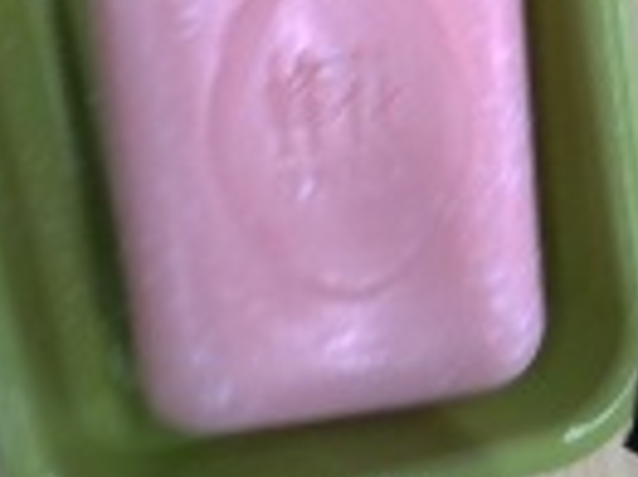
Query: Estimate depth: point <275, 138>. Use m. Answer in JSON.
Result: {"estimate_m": 0.127}
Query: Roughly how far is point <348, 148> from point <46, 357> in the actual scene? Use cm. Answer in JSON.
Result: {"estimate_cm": 4.7}
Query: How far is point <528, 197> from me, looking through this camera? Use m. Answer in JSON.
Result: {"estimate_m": 0.139}
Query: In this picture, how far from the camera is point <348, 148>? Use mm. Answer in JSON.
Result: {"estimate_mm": 129}
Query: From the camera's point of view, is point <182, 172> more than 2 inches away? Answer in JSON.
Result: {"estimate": true}
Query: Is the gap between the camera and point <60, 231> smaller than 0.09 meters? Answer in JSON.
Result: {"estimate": false}
